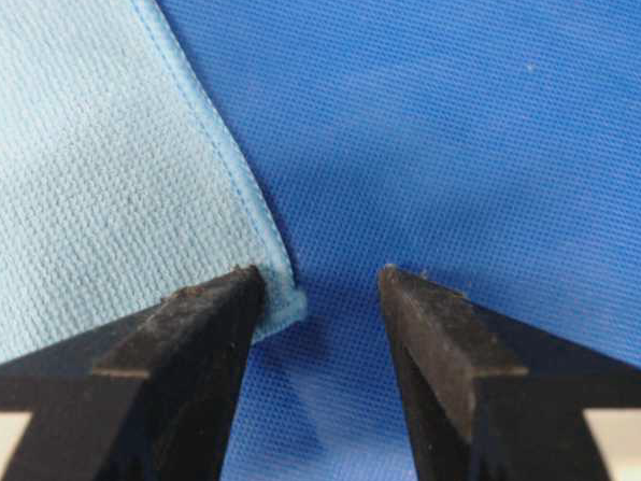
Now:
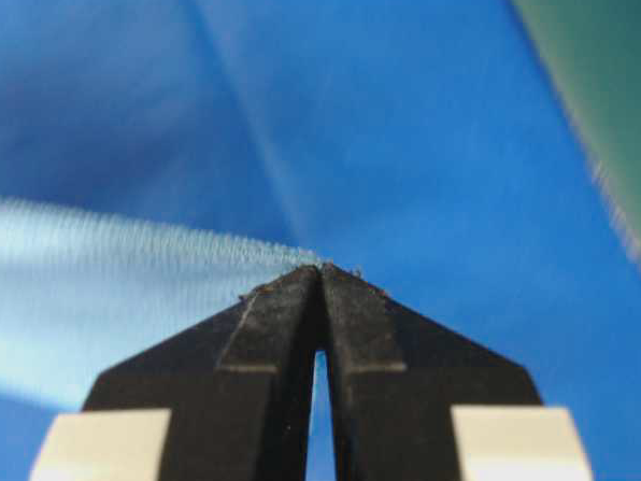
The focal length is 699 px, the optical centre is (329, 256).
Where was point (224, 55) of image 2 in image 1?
out of view
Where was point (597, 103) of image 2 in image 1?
out of view
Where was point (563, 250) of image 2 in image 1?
out of view
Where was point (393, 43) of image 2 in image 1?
out of view
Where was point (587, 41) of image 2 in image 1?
out of view
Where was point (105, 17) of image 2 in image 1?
out of view
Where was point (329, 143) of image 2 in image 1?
out of view
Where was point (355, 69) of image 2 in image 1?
out of view
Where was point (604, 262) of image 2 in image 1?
out of view
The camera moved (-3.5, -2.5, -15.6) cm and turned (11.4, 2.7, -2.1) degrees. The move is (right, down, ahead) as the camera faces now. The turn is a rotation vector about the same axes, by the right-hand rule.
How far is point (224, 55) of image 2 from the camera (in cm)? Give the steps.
In image 1: out of view, so can't triangulate
Depth ≈ 35.3 cm
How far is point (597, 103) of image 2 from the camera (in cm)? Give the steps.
In image 1: out of view, so can't triangulate
Depth ≈ 36.9 cm
